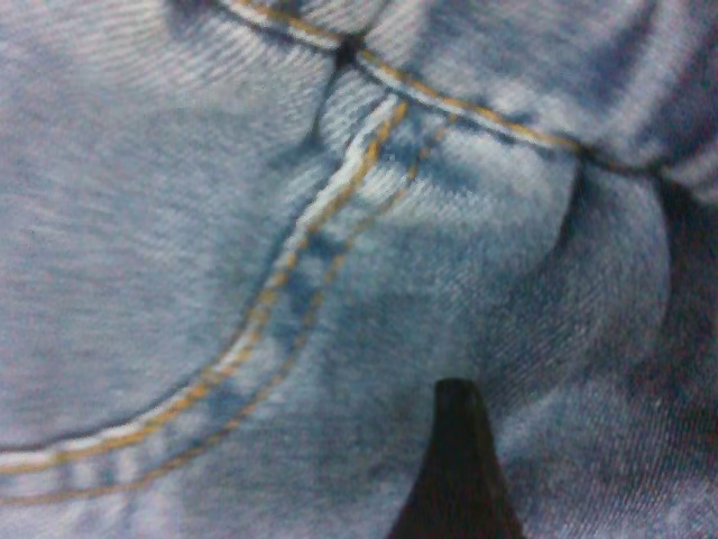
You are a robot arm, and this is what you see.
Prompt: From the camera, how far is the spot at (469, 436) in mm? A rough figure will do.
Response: 103 millimetres

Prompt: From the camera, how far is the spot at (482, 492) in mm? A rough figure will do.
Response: 88 millimetres

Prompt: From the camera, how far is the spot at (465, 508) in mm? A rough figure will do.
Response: 85 millimetres

